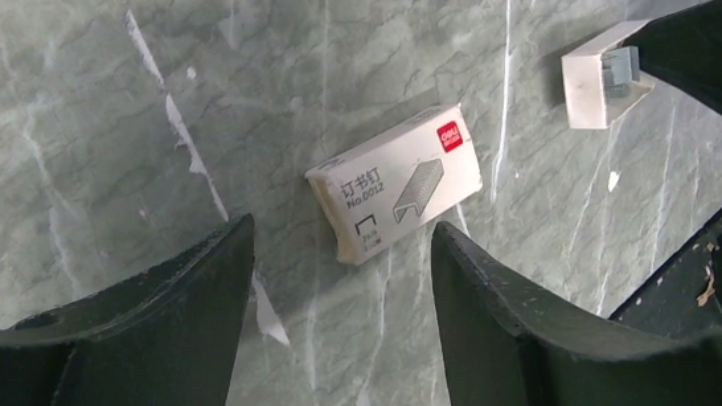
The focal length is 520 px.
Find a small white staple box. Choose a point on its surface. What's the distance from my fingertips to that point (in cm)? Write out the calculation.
Where the fingertips would meet: at (340, 230), depth ≈ 14.9 cm
Small white staple box: at (384, 188), depth ≈ 15.5 cm
Forward = object depth − fingertip depth = 15.5 − 14.9 = 0.6 cm
Right of the fingertips ≈ 1.3 cm
Down from the fingertips ≈ -1.2 cm
Total distance = √(forward² + right² + down²) = √(0.6² + 1.3² + (-1.2)²) = 1.9 cm
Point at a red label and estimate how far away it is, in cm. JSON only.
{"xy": [448, 132], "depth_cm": 16.6}
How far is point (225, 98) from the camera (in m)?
0.143
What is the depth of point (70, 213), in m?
0.128
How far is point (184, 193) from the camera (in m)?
0.142
